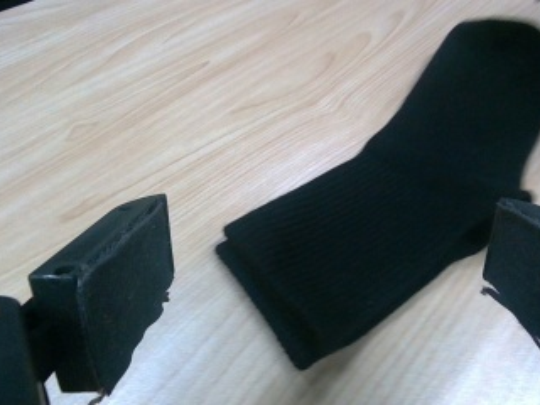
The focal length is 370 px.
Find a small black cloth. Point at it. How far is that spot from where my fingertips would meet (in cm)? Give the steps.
Where the fingertips would meet: at (326, 227), depth ~ 11.4 cm
Small black cloth: at (341, 248), depth ~ 16.6 cm
Ahead = object depth - fingertip depth = 16.6 - 11.4 = 5.2 cm
Right of the fingertips ~ 1.1 cm
Down from the fingertips ~ 1.3 cm
Total distance = sqrt(ahead**2 + right**2 + down**2) = sqrt(5.2**2 + 1.1**2 + 1.3**2) = 5.5 cm
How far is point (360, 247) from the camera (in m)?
0.17
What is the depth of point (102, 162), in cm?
21.7
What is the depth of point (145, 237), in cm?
8.5
